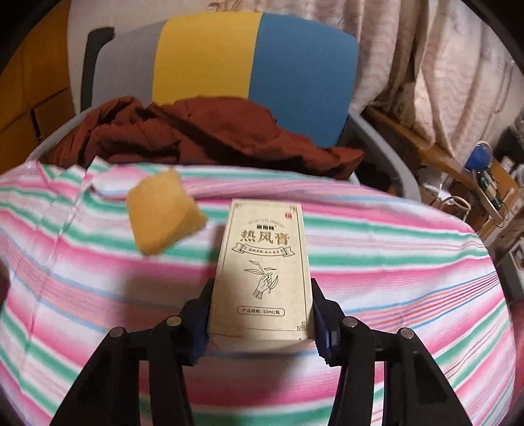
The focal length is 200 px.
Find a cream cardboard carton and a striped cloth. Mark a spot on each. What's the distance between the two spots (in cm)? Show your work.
Cream cardboard carton: at (262, 300), depth ≈ 9.8 cm
Striped cloth: at (397, 262), depth ≈ 18.8 cm
Gap across the image ≈ 15.3 cm
Depth gap = 18.8 - 9.8 = 9.0 cm
Distance = sqrt(gap across the image^2 + depth gap^2) = sqrt(15.3^2 + 9.0^2) = 17.8 cm
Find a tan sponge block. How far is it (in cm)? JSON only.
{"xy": [162, 212], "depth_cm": 14.4}
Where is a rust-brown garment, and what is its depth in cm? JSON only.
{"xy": [197, 130], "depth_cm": 28.8}
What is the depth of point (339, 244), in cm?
19.4
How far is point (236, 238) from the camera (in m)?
0.124
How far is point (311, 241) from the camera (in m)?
0.192
